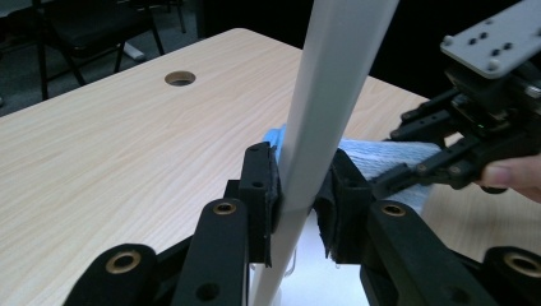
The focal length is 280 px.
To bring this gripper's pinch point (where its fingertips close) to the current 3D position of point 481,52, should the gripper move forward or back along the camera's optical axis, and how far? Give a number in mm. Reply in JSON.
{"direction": "forward", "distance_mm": 63}

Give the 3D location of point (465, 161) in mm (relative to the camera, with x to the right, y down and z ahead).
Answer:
(143, 6, 202)

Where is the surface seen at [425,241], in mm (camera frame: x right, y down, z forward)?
(34, 19, 60)

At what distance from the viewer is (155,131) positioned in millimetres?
359

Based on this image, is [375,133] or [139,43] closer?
[375,133]

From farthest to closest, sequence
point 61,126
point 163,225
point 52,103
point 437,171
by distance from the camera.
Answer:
point 52,103 → point 61,126 → point 163,225 → point 437,171

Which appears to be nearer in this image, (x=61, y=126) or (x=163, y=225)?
(x=163, y=225)

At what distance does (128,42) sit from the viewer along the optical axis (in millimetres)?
1740

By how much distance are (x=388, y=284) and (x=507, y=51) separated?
178mm

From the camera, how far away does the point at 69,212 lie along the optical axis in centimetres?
26.7

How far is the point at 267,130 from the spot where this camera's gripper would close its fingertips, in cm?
27.0

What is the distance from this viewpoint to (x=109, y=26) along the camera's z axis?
102.3 cm

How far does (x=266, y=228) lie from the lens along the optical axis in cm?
7.9

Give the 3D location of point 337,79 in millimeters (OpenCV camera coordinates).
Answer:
(15, -16, 61)

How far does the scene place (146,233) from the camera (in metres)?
0.258

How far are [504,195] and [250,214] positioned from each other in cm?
38.3

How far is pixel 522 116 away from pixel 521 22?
0.060m

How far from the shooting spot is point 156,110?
391 mm

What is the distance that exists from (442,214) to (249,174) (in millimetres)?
298

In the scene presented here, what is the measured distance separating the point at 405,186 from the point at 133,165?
0.282 metres

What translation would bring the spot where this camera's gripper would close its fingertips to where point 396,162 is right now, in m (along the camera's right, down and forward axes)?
(0.094, 0.000, 0.114)

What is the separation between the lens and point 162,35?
1871 mm

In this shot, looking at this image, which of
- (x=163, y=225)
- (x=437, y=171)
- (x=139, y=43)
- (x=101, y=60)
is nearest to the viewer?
(x=437, y=171)

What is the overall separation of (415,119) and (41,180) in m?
0.380

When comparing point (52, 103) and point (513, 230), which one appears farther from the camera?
point (52, 103)

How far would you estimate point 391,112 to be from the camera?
43.6cm

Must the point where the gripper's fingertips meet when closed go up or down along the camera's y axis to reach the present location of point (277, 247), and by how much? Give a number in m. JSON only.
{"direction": "down", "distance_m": 0.026}
